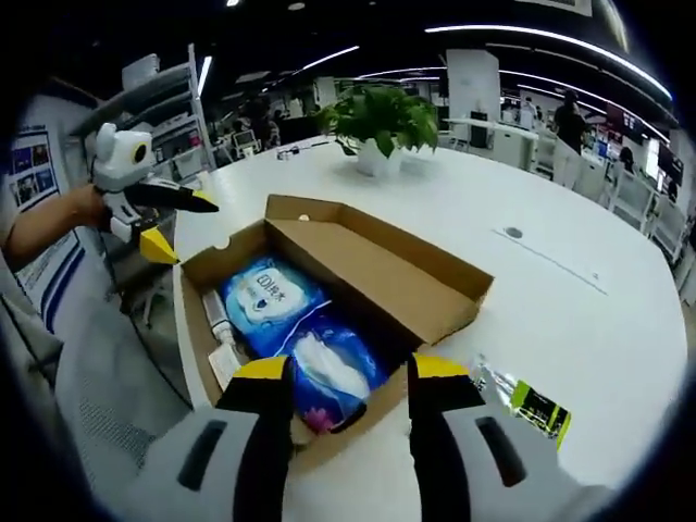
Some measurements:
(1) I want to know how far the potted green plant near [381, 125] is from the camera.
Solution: roughly 53.6 centimetres
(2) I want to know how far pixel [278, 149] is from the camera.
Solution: roughly 144.9 centimetres
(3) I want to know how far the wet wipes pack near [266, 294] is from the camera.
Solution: roughly 27.1 centimetres
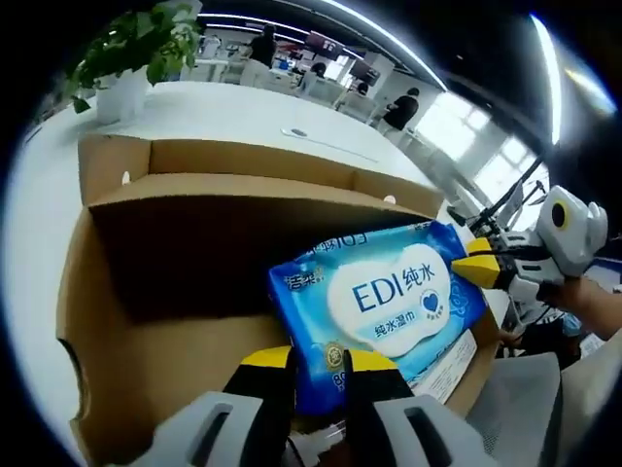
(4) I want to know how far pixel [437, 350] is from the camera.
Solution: roughly 12.5 centimetres
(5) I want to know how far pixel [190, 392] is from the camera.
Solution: roughly 8.8 centimetres
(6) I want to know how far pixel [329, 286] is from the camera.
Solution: roughly 12.8 centimetres
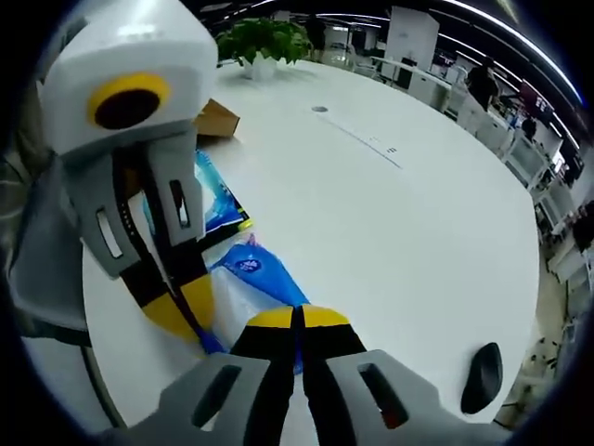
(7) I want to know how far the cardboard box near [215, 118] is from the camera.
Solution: roughly 27.4 centimetres
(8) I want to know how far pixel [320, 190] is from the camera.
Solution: roughly 26.3 centimetres
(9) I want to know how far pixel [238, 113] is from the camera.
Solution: roughly 41.6 centimetres
